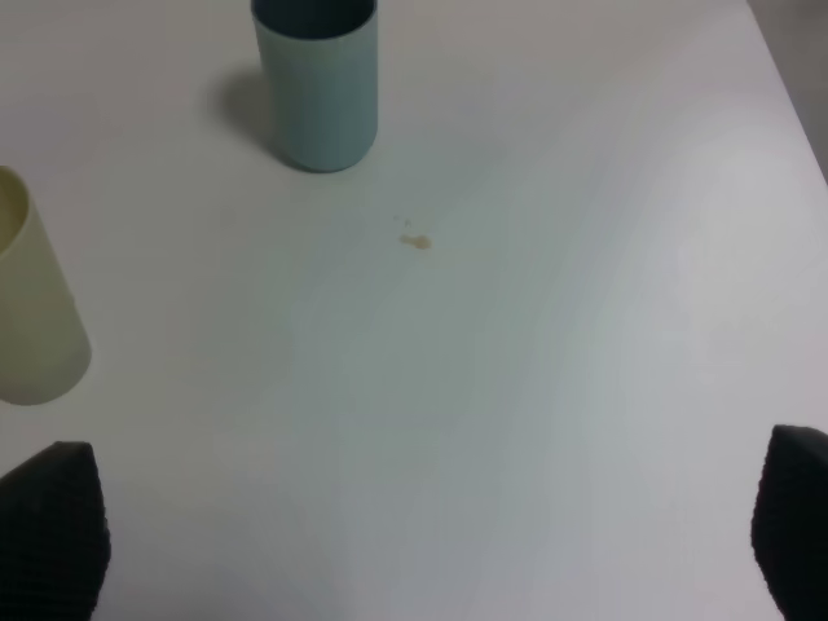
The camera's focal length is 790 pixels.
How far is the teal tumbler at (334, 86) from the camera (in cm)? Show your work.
True size ≈ 6.2 cm
Opposite edges: (268, 86), (377, 86)
Size in the image = 377 − 268 = 109 px
Distance from the camera = focal length × true size / size in the image = 790 × 6.2 / 109 = 44.9 cm
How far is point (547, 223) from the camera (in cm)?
47.9
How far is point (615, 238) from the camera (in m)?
0.47
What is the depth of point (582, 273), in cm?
45.5
